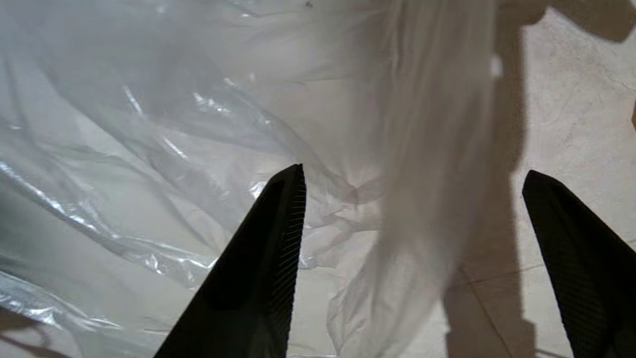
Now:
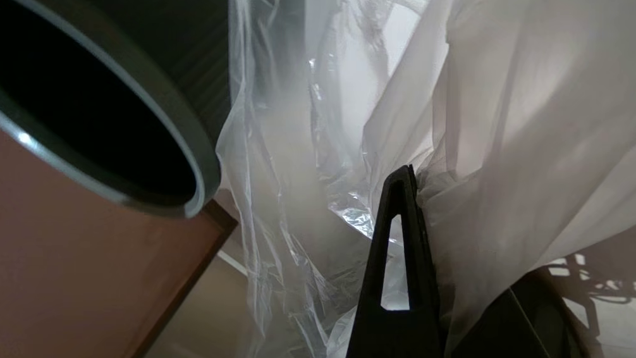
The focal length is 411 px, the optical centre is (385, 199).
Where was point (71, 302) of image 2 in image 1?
out of view
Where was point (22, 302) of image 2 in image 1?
out of view
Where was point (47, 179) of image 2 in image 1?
out of view
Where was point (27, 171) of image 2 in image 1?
out of view
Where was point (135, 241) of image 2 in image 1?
out of view
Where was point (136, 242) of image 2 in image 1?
out of view
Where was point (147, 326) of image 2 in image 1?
out of view
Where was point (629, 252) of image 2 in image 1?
out of view
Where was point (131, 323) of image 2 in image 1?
out of view
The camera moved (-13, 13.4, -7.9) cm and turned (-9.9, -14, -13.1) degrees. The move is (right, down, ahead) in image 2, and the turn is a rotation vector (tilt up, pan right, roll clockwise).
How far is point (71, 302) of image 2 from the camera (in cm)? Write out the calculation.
Same point in image 1: out of view, so can't triangulate
Depth: about 77.9 cm
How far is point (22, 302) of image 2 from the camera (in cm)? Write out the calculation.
Same point in image 1: out of view, so can't triangulate
Depth: about 71.9 cm
